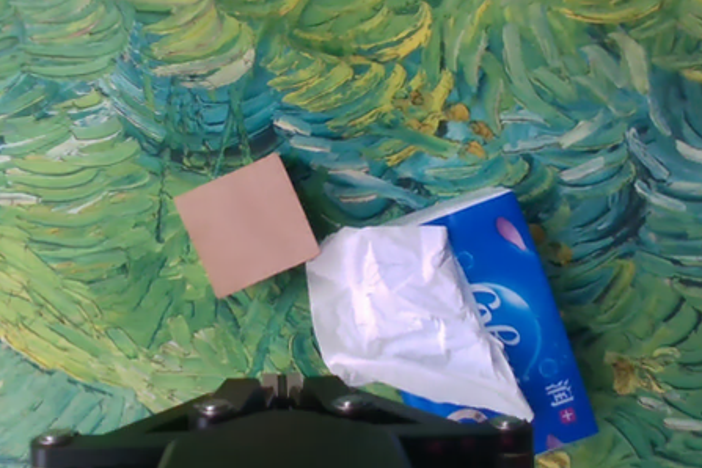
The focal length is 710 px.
**Question:** depth of the block
Report lengths in m. A rough figure will do. Answer in JSON.
**Answer:** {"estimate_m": 0.37}

**Question:** Let me know whether the block exceeds 0.1m in width. Answer in JSON.
**Answer:** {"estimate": false}

